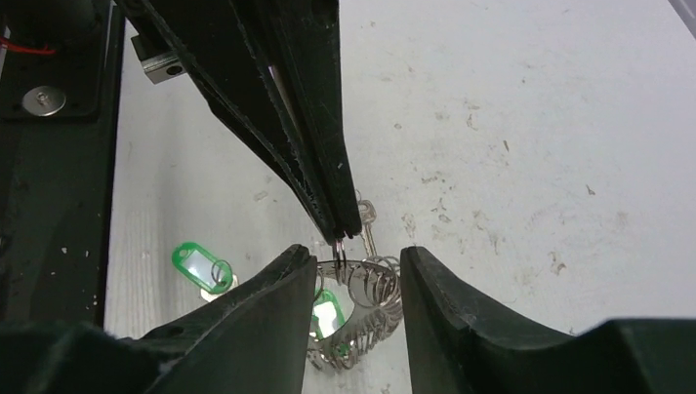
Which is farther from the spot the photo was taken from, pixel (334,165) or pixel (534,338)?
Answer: pixel (334,165)
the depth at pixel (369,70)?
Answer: 0.426 meters
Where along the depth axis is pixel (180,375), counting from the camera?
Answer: 0.049 meters
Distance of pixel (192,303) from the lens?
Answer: 0.296 meters
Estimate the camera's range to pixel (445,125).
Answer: 0.409 meters
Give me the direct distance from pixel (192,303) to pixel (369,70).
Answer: 0.272 meters
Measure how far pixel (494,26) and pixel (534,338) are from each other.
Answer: 0.502 meters
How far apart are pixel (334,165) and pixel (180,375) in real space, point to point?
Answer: 0.095 meters
